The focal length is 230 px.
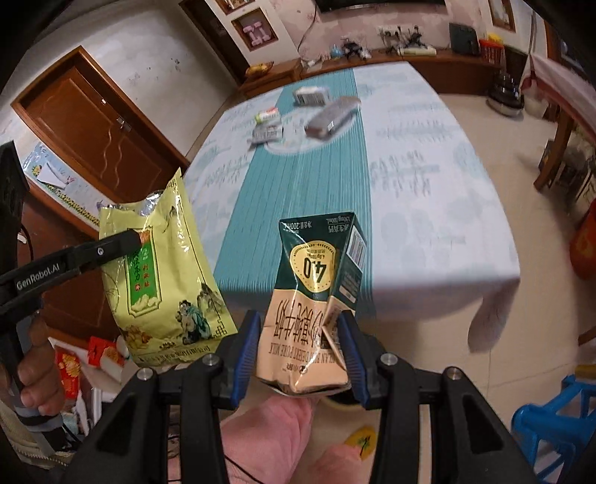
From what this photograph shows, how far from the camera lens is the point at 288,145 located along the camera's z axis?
40.1 centimetres

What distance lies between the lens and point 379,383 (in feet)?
0.21

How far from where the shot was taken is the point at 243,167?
1.393 feet

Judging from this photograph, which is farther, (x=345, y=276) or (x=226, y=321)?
(x=226, y=321)

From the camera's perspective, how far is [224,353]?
8.1 centimetres

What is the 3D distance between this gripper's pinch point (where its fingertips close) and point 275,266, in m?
0.16

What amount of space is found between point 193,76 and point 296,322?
10.792 ft

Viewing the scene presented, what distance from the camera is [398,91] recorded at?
0.37m

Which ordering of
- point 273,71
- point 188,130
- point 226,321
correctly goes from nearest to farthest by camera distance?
point 226,321 → point 273,71 → point 188,130

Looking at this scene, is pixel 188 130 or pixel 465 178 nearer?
pixel 465 178

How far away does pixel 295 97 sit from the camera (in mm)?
454

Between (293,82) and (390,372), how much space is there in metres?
1.83

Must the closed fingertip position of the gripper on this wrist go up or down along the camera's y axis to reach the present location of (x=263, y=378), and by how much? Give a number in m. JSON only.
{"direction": "down", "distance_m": 0.023}

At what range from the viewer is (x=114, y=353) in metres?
1.13

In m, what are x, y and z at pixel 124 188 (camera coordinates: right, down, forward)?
(-1.620, -0.627, 1.584)

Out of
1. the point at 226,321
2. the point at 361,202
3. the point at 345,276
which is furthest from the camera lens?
the point at 361,202

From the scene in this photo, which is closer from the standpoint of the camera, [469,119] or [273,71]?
[469,119]

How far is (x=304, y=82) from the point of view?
0.55 meters

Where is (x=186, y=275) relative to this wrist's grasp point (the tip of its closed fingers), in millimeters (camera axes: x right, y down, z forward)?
(-76, -24, 9)

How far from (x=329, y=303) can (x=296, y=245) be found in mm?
39

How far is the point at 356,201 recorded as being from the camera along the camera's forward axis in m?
0.28

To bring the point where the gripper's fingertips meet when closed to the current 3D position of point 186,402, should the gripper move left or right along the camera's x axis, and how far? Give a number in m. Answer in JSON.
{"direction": "left", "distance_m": 0.034}

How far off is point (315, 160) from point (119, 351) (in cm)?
172.1

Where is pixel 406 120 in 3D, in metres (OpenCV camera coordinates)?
(0.190, -0.239, 0.316)

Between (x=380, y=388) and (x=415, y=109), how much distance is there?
0.46 meters

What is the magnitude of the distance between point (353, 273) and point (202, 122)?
9.891 ft

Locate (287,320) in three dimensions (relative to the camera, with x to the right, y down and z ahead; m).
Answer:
(-0.006, 0.031, 0.108)
